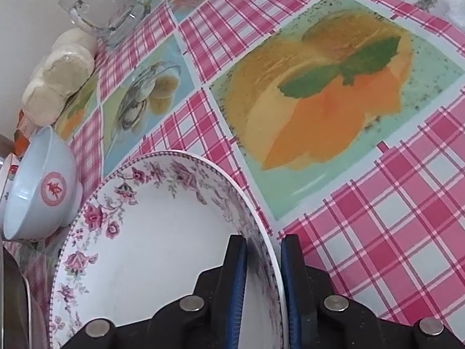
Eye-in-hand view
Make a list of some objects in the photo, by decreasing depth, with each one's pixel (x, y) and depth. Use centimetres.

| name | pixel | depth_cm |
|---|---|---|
| white plastic-wrapped food | [76, 35] | 38.1 |
| white plastic-wrapped food | [41, 103] | 37.7 |
| white plastic-wrapped food | [67, 67] | 36.3 |
| light blue bowl | [45, 192] | 19.5 |

